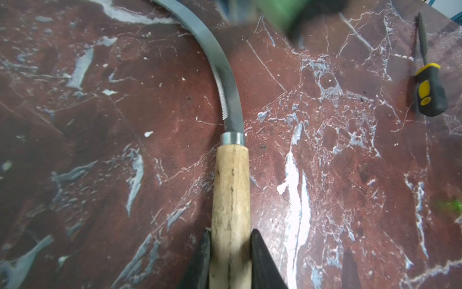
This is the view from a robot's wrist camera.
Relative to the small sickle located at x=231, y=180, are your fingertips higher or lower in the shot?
lower
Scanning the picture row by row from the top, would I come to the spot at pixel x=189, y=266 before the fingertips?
no
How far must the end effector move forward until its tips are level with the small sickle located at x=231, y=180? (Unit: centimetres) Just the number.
1.0
